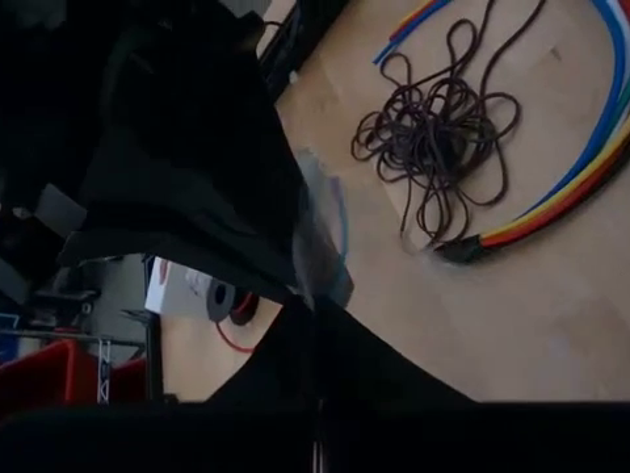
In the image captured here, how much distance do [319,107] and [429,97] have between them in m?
0.17

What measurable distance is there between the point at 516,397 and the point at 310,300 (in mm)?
213

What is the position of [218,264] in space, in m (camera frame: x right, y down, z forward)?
(-0.027, 0.008, 0.116)

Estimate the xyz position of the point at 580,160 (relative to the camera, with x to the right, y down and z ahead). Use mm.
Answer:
(153, -44, 258)

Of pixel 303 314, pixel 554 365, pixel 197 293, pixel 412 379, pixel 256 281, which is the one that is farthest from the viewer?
pixel 197 293

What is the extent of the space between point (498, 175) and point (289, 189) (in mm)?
230

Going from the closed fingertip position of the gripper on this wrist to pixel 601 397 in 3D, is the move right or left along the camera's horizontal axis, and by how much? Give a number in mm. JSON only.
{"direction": "right", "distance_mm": 147}

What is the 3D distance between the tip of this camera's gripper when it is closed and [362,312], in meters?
0.26

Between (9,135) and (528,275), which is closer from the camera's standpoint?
(9,135)

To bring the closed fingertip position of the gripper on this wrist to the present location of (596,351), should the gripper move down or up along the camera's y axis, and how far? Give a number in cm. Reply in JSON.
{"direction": "down", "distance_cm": 4.1}

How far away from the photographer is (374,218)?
38.2cm

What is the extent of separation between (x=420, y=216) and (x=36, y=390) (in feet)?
4.47

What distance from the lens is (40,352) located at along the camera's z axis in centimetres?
122.9

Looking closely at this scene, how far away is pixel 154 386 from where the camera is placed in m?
0.62

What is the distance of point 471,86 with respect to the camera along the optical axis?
0.34 meters

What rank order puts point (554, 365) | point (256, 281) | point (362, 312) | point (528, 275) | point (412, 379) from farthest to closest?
point (362, 312) → point (528, 275) → point (554, 365) → point (256, 281) → point (412, 379)

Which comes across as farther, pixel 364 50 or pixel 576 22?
pixel 364 50

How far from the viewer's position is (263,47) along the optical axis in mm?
578

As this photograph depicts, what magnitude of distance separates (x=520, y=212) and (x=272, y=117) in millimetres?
222

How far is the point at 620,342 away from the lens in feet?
0.76

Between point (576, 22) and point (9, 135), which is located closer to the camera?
point (9, 135)

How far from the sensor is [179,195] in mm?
106

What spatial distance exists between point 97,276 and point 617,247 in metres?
4.10

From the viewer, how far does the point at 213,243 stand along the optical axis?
0.12 m

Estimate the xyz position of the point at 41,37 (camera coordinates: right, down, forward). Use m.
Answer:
(-0.057, -0.042, 0.084)

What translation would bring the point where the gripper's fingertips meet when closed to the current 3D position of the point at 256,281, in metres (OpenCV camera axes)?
(-0.017, -0.007, 0.009)

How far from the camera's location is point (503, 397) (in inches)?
10.46
